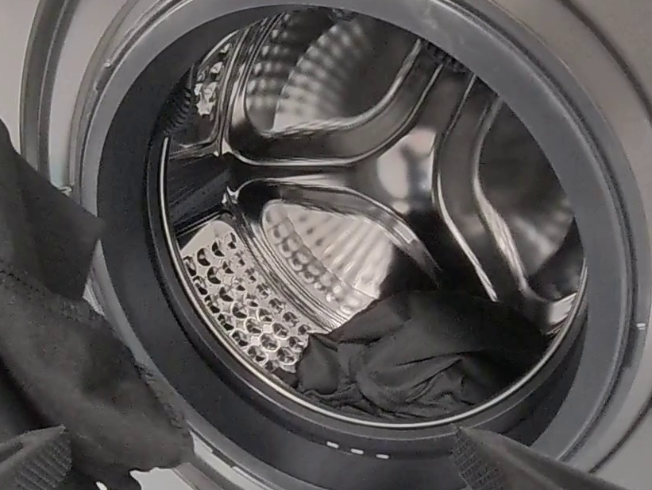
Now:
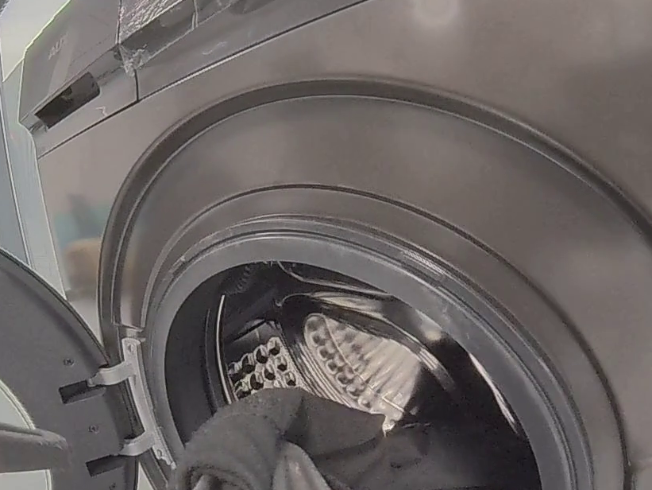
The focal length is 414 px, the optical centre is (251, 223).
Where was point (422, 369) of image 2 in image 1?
[396, 248]
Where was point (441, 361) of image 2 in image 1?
[414, 230]
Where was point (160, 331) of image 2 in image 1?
[89, 171]
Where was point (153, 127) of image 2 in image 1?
out of view
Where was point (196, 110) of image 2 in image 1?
out of view
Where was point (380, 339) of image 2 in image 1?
[348, 217]
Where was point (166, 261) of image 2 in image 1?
[91, 81]
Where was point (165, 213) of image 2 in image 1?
[87, 21]
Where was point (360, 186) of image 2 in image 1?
out of view
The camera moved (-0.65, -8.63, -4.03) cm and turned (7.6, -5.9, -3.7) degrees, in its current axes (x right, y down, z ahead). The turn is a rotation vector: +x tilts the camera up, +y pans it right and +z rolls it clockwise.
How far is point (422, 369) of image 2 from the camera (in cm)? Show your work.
Match in image 1: (396, 248)
Lens distortion: too large to triangulate
Depth ~ 47.5 cm
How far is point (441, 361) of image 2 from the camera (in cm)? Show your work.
Match in image 1: (414, 230)
Lens distortion: too large to triangulate
Depth ~ 45.4 cm
